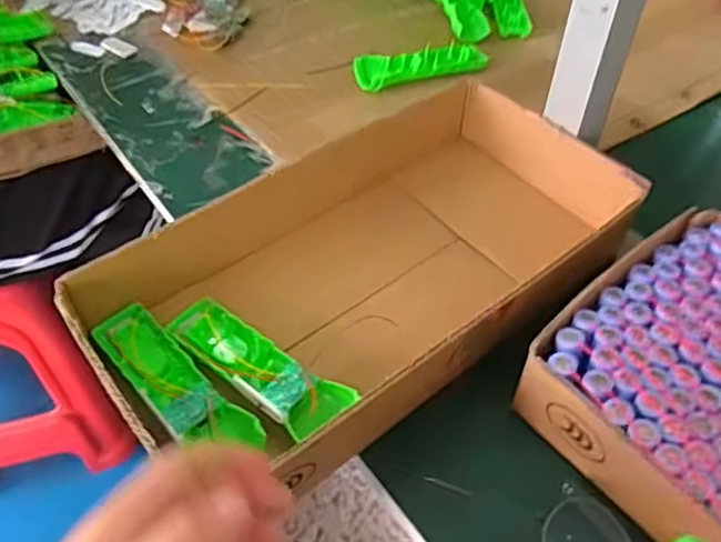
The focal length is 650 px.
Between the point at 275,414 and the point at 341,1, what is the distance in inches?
26.97

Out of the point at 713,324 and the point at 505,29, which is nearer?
the point at 713,324

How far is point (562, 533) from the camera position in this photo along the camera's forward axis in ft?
1.441

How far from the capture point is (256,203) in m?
0.536

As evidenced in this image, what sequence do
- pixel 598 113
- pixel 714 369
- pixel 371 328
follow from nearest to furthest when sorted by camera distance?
pixel 714 369 < pixel 371 328 < pixel 598 113

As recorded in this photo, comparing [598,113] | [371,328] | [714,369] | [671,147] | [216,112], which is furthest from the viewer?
[671,147]

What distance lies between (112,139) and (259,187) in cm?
26.5

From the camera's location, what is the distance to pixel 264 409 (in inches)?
17.36

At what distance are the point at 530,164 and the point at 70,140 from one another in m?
0.554

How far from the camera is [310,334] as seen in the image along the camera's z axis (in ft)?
1.718

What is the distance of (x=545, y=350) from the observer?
0.426m

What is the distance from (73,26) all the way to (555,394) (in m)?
0.797

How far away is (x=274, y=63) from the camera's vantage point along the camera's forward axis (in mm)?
797

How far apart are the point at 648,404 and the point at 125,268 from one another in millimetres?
367

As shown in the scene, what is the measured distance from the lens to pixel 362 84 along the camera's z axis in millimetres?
743

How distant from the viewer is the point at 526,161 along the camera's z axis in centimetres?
59.5

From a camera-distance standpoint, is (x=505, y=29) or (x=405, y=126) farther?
(x=505, y=29)

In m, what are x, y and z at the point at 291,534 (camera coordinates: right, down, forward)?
(-0.113, 0.428, 1.059)

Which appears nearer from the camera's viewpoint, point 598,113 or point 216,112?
point 598,113

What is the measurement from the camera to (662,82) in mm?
772

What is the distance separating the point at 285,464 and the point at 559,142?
14.58 inches

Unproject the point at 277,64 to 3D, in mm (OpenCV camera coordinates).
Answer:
(-101, -252, 798)

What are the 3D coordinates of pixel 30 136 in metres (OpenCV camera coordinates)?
(-0.390, -0.159, 0.770)
